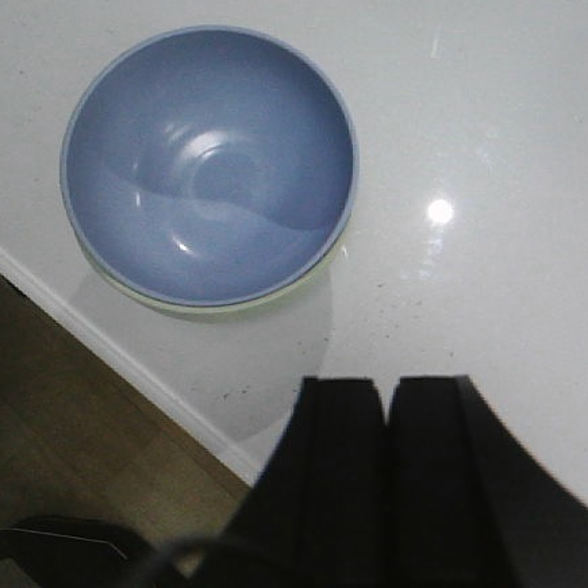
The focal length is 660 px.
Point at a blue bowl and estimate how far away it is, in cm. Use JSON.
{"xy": [208, 158], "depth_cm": 36.3}
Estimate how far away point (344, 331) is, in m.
0.354
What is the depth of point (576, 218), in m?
0.397
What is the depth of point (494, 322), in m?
0.361
